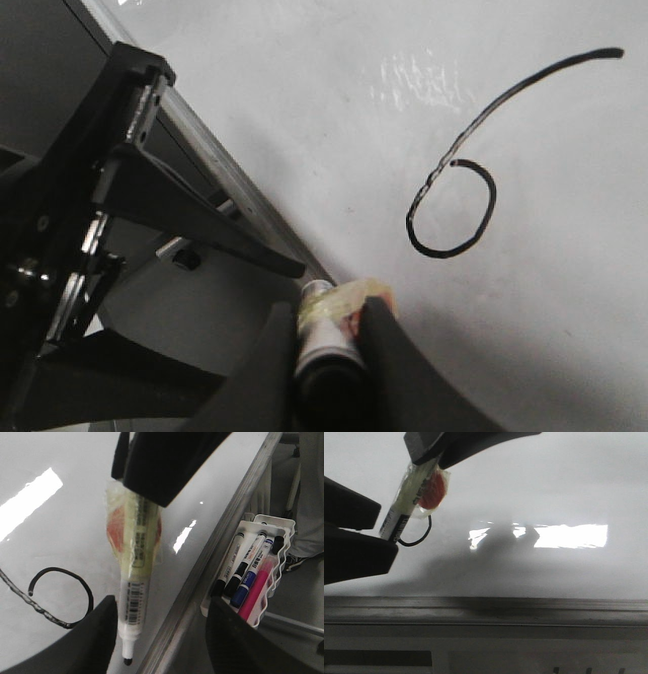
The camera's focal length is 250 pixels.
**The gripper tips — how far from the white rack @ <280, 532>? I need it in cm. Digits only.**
39.5

